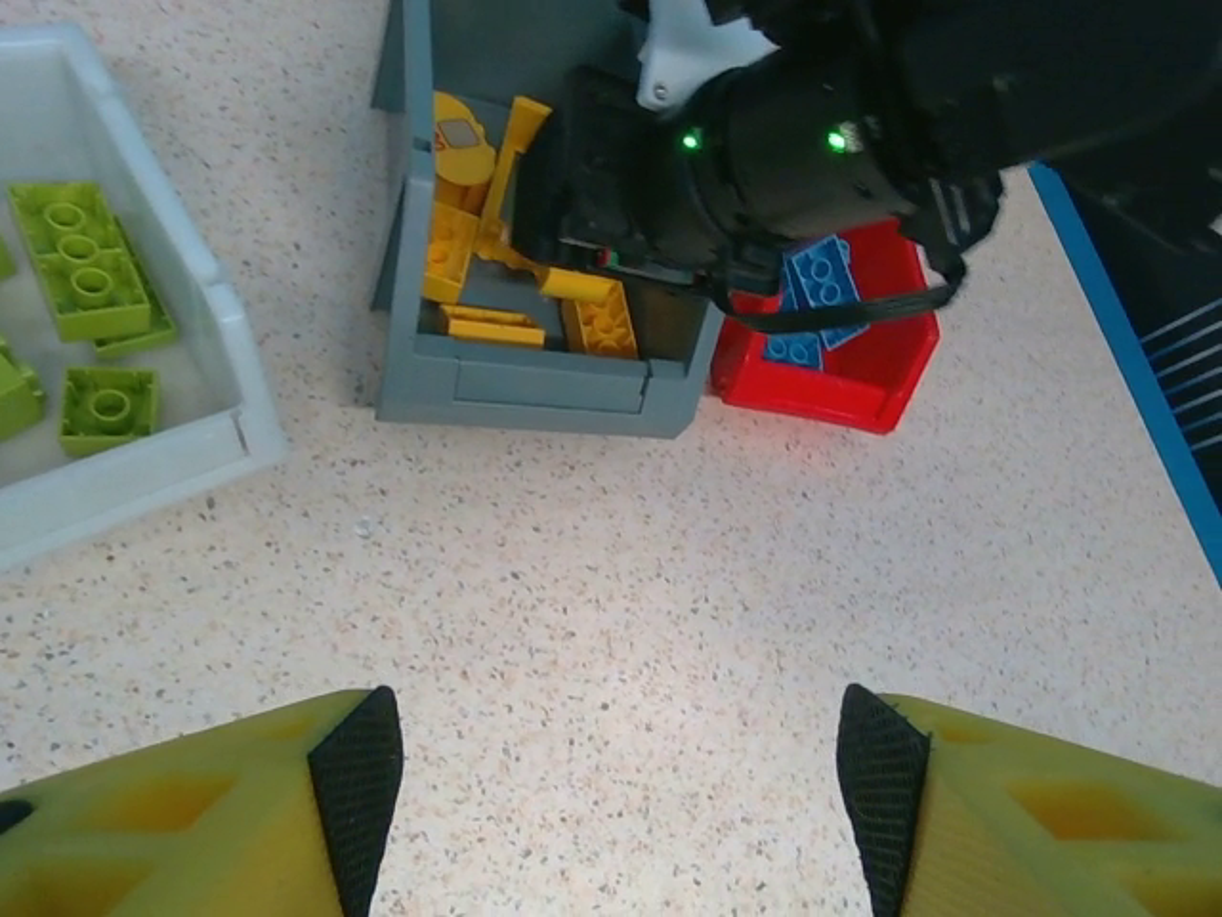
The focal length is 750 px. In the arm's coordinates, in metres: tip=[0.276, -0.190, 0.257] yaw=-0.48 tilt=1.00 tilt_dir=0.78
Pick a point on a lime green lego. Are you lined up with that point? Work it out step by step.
Lime green lego: pixel (107, 402)
Where the gripper would land if it went straight down: (360, 790)
Error right in the picture ≈ -0.122 m
Error up in the picture ≈ 0.138 m
Picture right, in the arm's axes = (cos(yaw), sin(yaw)) = (cos(-0.48), sin(-0.48)) = (0.887, -0.462)
Picture up, in the arm's axes = (-sin(yaw), cos(yaw)) = (0.462, 0.887)
Move = error right · picture right + error up · picture up = -0.122 · (0.887, -0.462) + 0.138 · (0.462, 0.887) = (-0.044, 0.179) m
New position = tip + move = (0.276, -0.190) + (-0.044, 0.179) = (0.232, -0.011) m
Length of the move = √((-0.044)² + 0.179²) = 0.184 m
Lined up (within 0.02 m)? 0.184 ≥ 0.02, so no
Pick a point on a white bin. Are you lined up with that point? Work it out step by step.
White bin: pixel (69, 128)
Where the gripper would land if it went straight down: (360, 790)
Error right in the picture ≈ -0.164 m
Error up in the picture ≈ 0.252 m
Picture right, in the arm's axes = (cos(yaw), sin(yaw)) = (cos(-0.48), sin(-0.48)) = (0.887, -0.462)
Picture up, in the arm's axes = (-sin(yaw), cos(yaw)) = (0.462, 0.887)
Move = error right · picture right + error up · picture up = -0.164 · (0.887, -0.462) + 0.252 · (0.462, 0.887) = (-0.029, 0.299) m
New position = tip + move = (0.276, -0.190) + (-0.029, 0.299) = (0.247, 0.109) m
Length of the move = √((-0.029)² + 0.299²) = 0.300 m
Lined up (within 0.02 m)? 0.300 ≥ 0.02, so no
